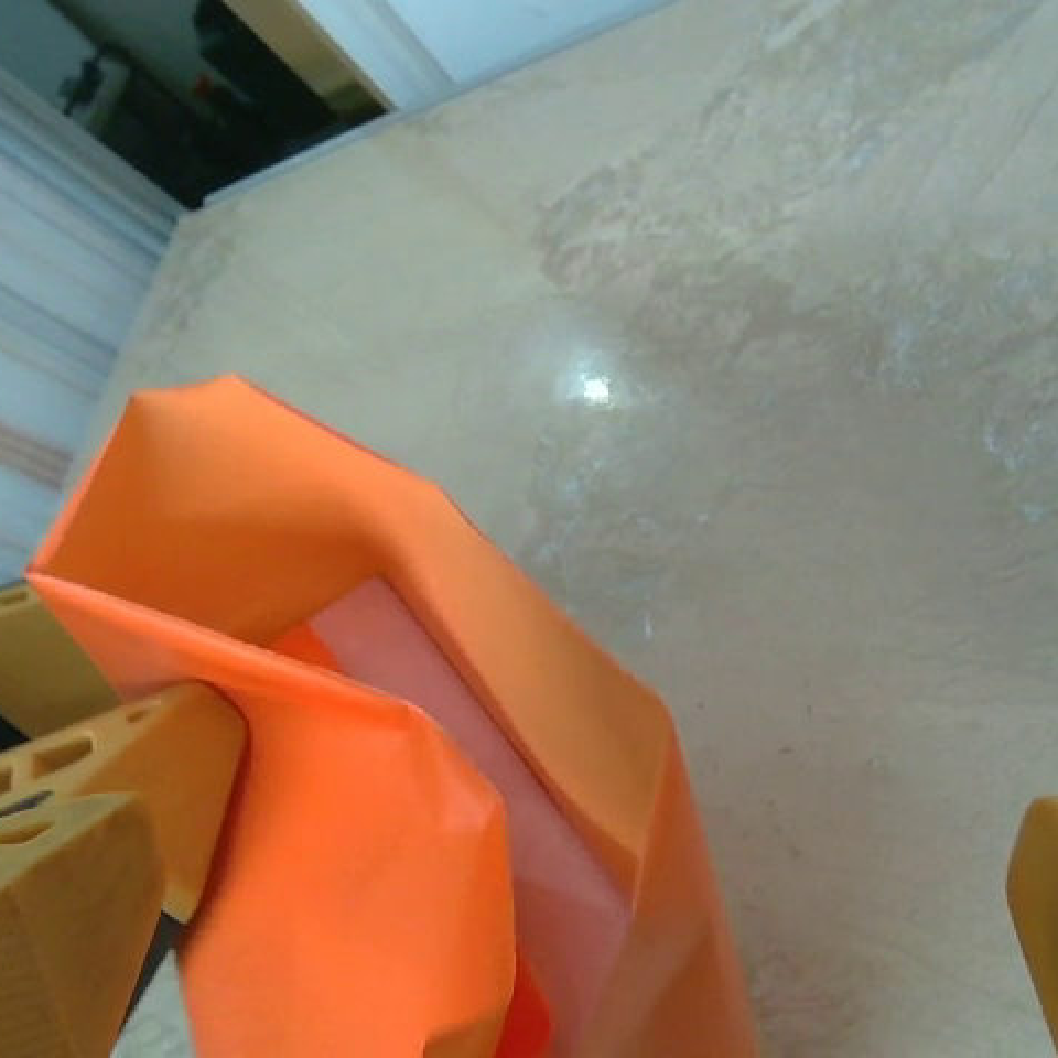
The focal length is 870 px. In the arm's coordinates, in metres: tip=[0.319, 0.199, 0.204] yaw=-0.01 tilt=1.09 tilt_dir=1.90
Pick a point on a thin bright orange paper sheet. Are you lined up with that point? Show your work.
Thin bright orange paper sheet: at (228, 501)
Where the gripper would land if lowered straight down: (968, 947)
Offset right in the image ~ -0.082 m
Offset up in the image ~ 0.069 m
Image right, in the arm's axes = (cos(yaw), sin(yaw)) = (cos(-0.01), sin(-0.01)) = (1.000, -0.010)
Image up, in the arm's axes = (-sin(yaw), cos(yaw)) = (0.010, 1.000)
Move = offset right * image right + offset up * image up = -0.082 * (1.000, -0.010) + 0.069 * (0.010, 1.000) = (-0.081, 0.070) m
Target = tip + move = (0.319, 0.199) + (-0.081, 0.070) = (0.238, 0.269) m
Distance to move = sqrt((-0.081)**2 + 0.070**2) = 0.107 m
Lined up (within 0.02 m)? 0.107 >= 0.02, so no
